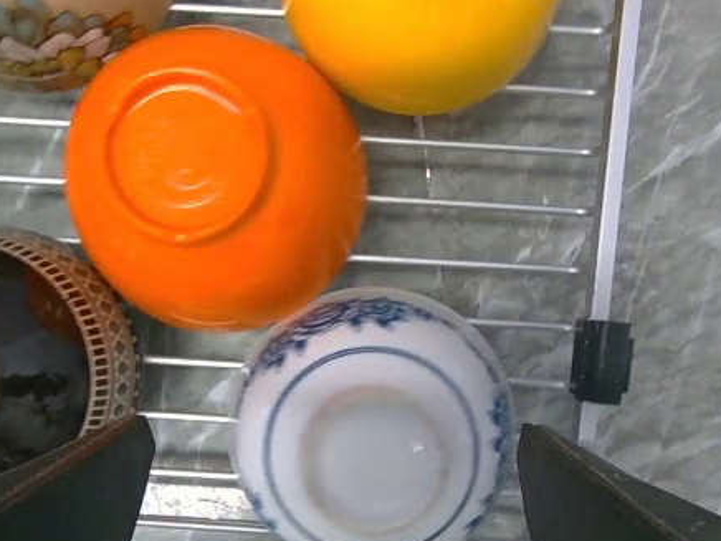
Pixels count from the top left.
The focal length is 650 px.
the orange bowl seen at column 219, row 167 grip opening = 10.5 cm.
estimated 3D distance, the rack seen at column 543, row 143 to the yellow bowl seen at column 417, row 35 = 11.0 cm.
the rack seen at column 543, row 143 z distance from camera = 30.1 cm.
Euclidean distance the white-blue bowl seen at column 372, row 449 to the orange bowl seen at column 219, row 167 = 10.3 cm.
